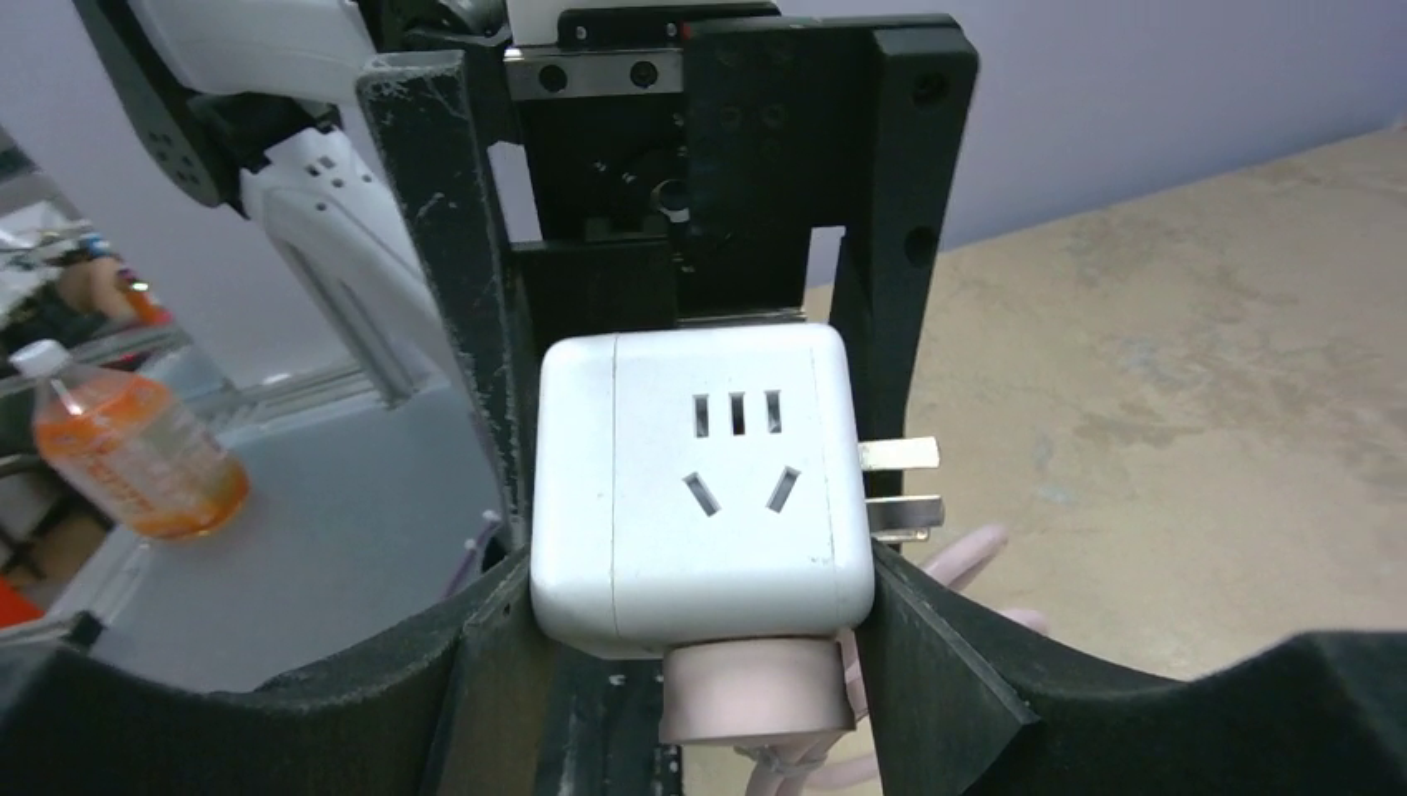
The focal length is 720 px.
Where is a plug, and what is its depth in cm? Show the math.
Position in the image: (701, 523)
Opposite edges: (686, 331), (711, 738)
Span in the image = sqrt((711 - 686)^2 + (738 - 331)^2) = 408 px
Physical span ≈ 7.0 cm
Distance = focal length * physical span / span in the image = 720 * 7.0 / 408 = 12.4 cm
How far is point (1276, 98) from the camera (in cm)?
66.2
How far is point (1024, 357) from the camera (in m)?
0.556
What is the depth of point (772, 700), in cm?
11.6
